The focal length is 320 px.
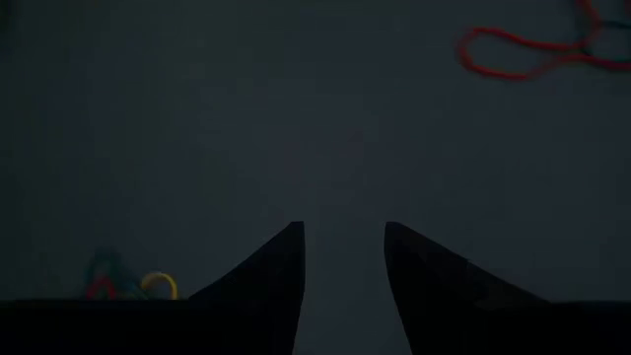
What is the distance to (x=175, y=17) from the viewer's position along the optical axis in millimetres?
251

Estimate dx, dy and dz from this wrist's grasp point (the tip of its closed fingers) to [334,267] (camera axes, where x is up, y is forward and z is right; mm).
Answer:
(-39, 102, 0)

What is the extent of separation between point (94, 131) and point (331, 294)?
0.721ft

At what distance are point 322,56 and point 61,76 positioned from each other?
0.703ft

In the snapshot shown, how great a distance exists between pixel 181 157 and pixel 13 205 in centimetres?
14.6

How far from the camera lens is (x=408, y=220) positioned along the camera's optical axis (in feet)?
0.685

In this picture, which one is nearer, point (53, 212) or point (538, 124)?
point (538, 124)

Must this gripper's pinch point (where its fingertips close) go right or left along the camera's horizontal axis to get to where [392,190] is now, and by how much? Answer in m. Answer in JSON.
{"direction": "right", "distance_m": 0.039}

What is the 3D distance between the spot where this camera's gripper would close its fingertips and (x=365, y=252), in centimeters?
10.7

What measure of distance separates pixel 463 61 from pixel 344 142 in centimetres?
9.8

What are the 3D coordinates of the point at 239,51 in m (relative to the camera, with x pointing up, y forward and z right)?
(0.096, 0.240, -0.059)

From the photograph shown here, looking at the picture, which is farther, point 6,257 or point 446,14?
point 6,257

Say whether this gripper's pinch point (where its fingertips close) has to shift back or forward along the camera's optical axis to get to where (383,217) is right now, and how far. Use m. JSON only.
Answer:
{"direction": "forward", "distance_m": 0.102}

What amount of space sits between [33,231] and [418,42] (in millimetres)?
322

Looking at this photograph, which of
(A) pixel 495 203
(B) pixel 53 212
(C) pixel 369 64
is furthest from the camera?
(B) pixel 53 212

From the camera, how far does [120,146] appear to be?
0.801 feet

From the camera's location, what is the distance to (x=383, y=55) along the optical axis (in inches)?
8.85

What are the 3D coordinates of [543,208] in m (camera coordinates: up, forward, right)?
(-0.018, 0.199, 0.141)

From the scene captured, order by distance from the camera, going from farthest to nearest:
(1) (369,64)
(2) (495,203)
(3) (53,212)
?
(3) (53,212), (1) (369,64), (2) (495,203)

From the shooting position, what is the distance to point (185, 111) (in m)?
0.240

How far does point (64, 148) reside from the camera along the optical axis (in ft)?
0.822

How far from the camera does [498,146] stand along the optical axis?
0.207 m

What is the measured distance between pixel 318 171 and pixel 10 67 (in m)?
0.276

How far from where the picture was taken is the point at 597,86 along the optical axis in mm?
203

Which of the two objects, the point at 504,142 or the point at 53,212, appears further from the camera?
the point at 53,212

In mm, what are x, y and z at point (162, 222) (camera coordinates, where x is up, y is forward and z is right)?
(-31, 232, -113)

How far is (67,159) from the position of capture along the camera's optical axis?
9.81 inches
